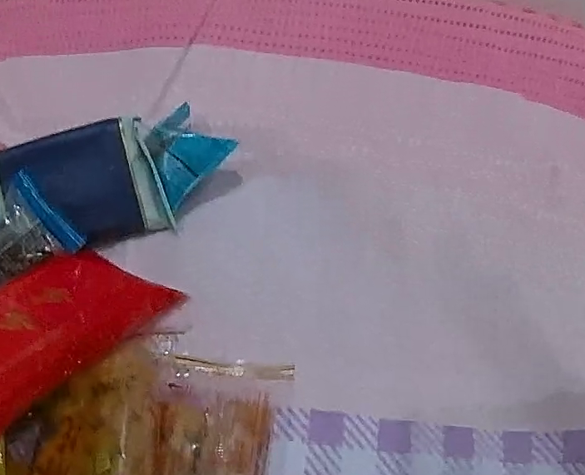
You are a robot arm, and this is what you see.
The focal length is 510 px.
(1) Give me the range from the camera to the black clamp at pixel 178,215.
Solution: This image doesn't seem to have a black clamp in it.
(2) how far apart point 177,407 and the red packet at pixel 29,353
Solution: ~0.050 metres
(3) Taking 0.11 metres as the threshold, is point 494,274 beyond it from the camera?
Solution: yes
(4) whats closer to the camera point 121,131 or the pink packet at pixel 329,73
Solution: I don't see a pink packet.
